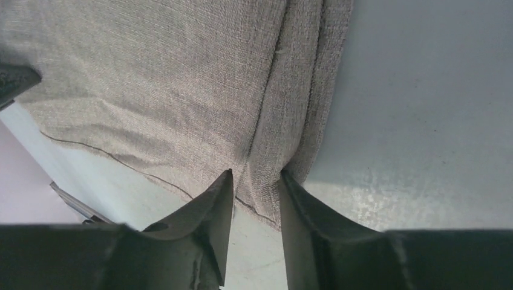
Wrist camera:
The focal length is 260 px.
Operator check: the cloth at pixel (184, 90) left or right of TCP?
Options: right | left
left
How much more must the gripper move forward for its fingers to be level with the cloth at pixel (184, 90)?
Options: 3.7cm | 5.3cm
3.7cm
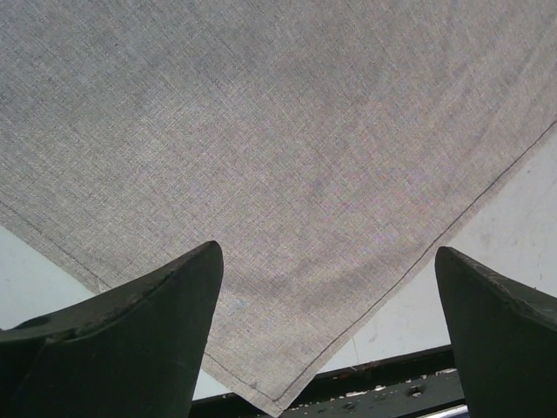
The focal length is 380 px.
Operator check: the cloth at pixel (298, 130) left or right of TCP?
Options: right | left
left
How much more must the gripper move forward for its fingers to be level with the cloth at pixel (298, 130)?
Options: 12.2cm | 25.7cm
12.2cm
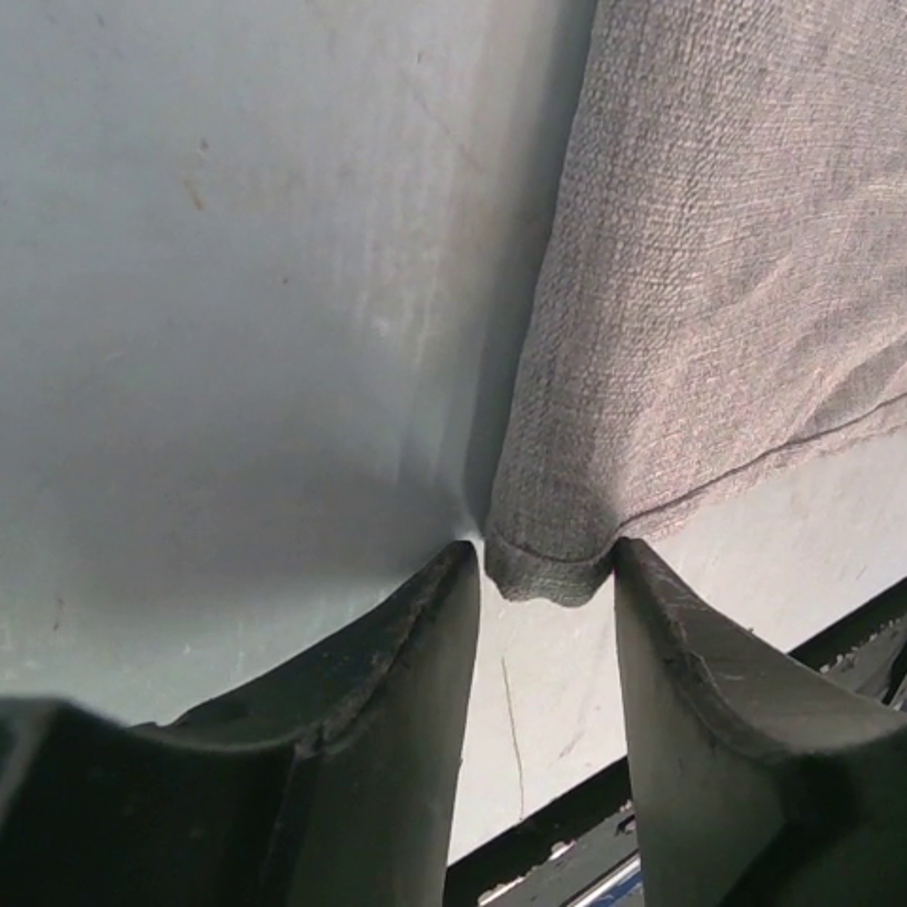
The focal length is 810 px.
Operator check: the cloth at pixel (849, 159) left or right of TCP?
Options: left | right
right
How much more must the gripper move forward for its fingers to be level with the cloth at pixel (849, 159)?
Options: 7.2cm | 4.2cm | 2.5cm | 1.4cm
7.2cm
